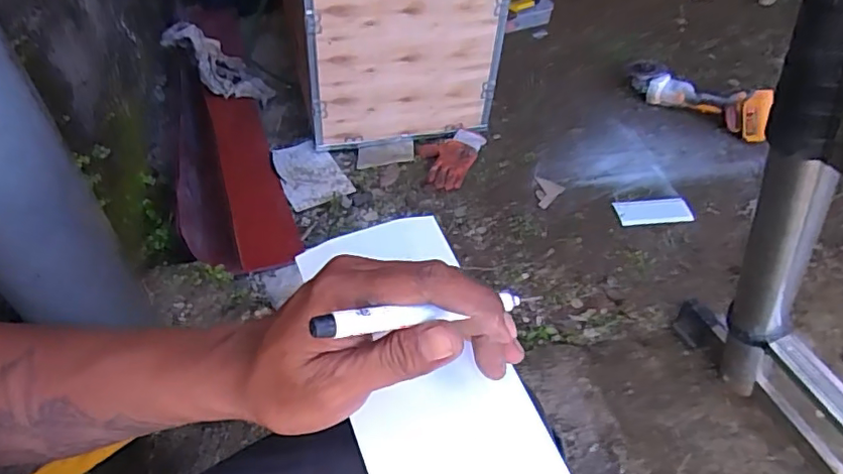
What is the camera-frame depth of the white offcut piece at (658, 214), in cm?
130.2
